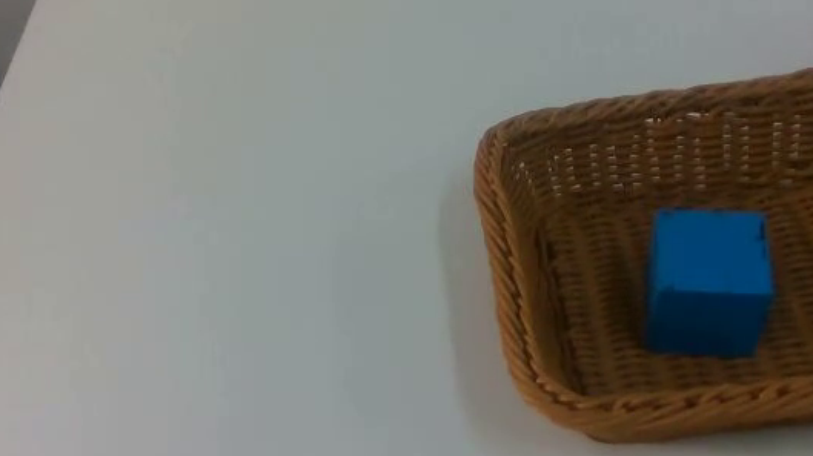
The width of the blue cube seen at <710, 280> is 5.4 centimetres.
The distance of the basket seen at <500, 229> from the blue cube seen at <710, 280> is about 9.8 centimetres.
